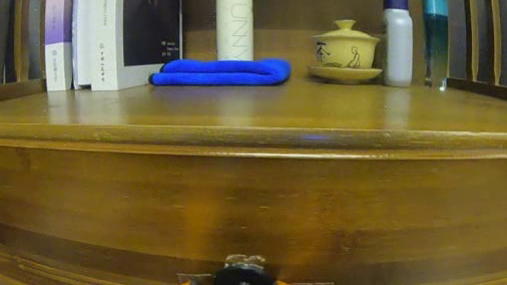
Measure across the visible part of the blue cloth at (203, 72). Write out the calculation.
Real size ≈ 14.2 cm
Opposite edges: (156, 72), (290, 72)
Size in pixels = 290 - 156 = 134 px
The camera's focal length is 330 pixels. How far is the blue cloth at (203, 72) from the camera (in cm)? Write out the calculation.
Depth = focal length · real size / size in pixels = 330 · 14.2 / 134 = 35.0 cm
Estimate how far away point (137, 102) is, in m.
0.200
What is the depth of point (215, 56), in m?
0.461
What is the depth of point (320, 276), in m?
0.125
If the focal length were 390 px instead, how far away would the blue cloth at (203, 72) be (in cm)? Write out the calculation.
Depth = focal length · real size / size in pixels = 390 · 14.2 / 134 = 41.3 cm
